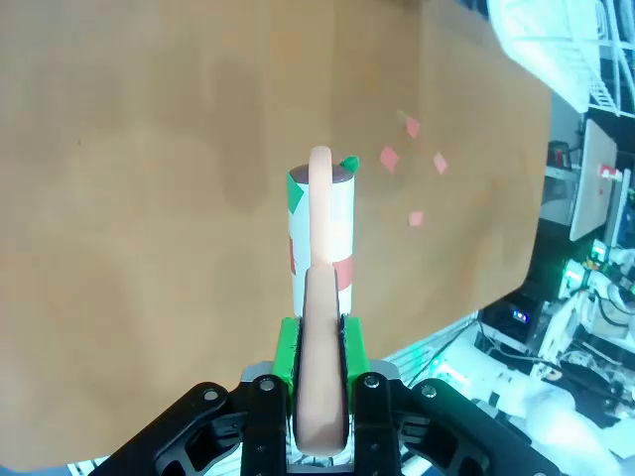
Distance of point (174,88) from the lens? Give it in cm. Round it. Digits only.
28

How far is point (486,170) from me, looking through this camera? Give it in cm. Round it. Digits only.
61

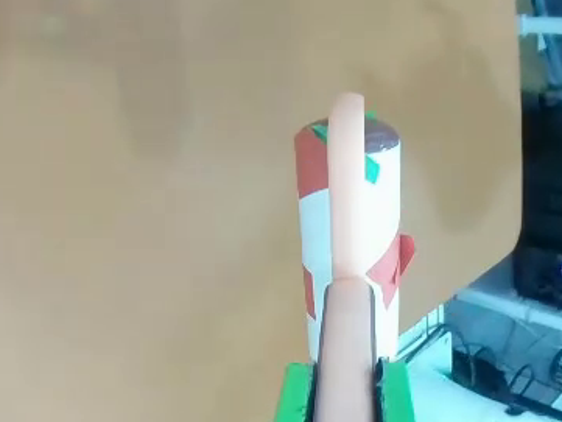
Distance of point (447,391) from the lens? Give it in cm. Round it. Digits only.
76

How far is point (167,35) from me, looking through this camera? Give it in cm. Round it. Digits only.
38

